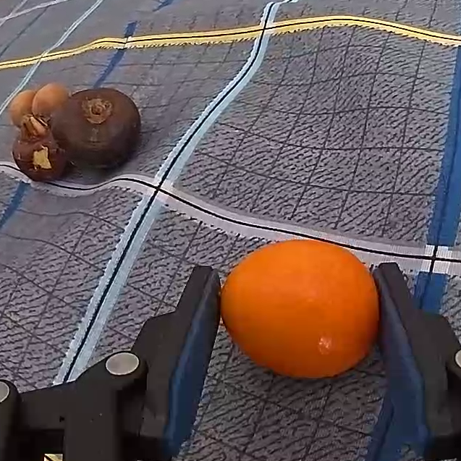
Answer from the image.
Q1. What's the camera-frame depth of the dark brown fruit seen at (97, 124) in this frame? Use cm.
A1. Around 18.4 centimeters.

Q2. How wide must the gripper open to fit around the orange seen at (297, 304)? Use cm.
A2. The orange seen at (297, 304): about 3.9 centimeters.

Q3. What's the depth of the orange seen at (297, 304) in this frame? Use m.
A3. Depth: 0.099 meters.

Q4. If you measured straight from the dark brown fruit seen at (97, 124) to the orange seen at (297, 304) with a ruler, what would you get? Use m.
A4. Somewhere around 0.132 meters.

